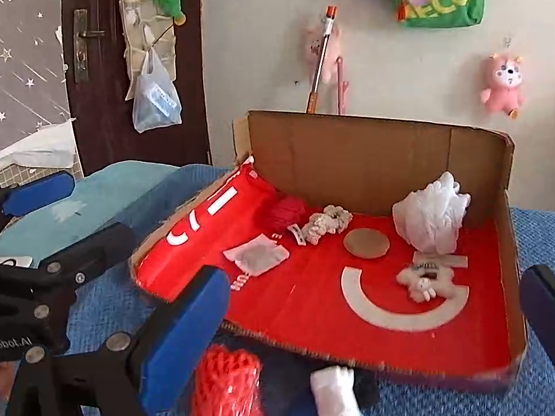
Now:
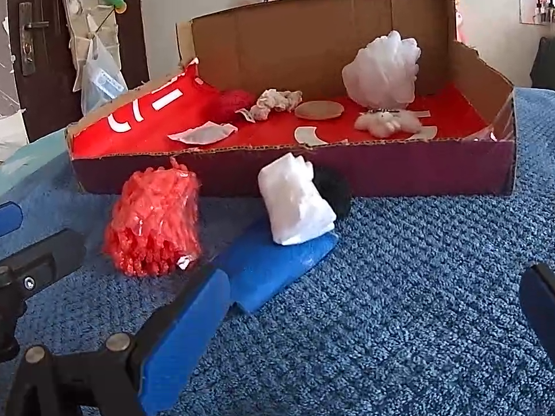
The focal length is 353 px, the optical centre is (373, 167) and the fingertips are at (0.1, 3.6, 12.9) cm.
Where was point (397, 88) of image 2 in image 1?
[441, 242]
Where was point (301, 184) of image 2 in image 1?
[343, 398]
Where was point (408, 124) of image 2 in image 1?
[444, 287]
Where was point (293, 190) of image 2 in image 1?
[337, 403]
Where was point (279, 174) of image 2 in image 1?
[327, 383]
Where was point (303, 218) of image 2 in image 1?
out of view
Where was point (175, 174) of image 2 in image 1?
[245, 371]
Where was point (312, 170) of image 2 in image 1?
[353, 376]
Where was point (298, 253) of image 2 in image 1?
out of view
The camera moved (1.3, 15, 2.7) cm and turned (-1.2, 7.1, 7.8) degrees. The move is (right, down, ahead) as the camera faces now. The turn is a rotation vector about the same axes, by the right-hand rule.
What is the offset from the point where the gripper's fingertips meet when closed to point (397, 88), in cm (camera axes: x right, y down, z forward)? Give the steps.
Same point in image 1: (441, 242)
Lens distortion: small
Without the rotation = (441, 242) rotated by (1.2, -7.1, -7.8) degrees = (405, 226)
Disparity in y = 226 - 88 = 138 px
Pixels from centre = 226 - 167 = 59 px
Depth = (focal length × move down - pixels from centre × move ahead) / disparity = (353 × 15 - 59 × 2.7) / 138 = (5295 - 159.3) / 138 = 5135.7 / 138 = 37.2 cm
Right of the camera ≈ 2.6 cm
Down from the camera ≈ -8.5 cm
Offset = (right, down, depth) - fingertips = (2.6, -8.5, 37.2) - (0.1, 3.6, 12.9) = (2.5, -12.1, 24.3) cm
Would closing now pinch that exact spot? no
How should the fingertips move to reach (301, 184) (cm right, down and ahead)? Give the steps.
Same point in image 1: (343, 398)
Lens distortion: too large to triangulate
Estimated depth ≈ 17.9 cm
Right of the camera = (x - centre x) × depth / focal length = (301 - 373) × 17.9 / 353 = -3.7 cm
Down from the camera = (y - centre y) × depth / focal length = (184 - 167) × 17.9 / 353 = 0.9 cm
Offset = (right, down, depth) - fingertips = (-3.7, 0.9, 17.9) - (0.1, 3.6, 12.9) = (-3.8, -2.7, 5.0) cm
Would closing now pinch that exact spot? no
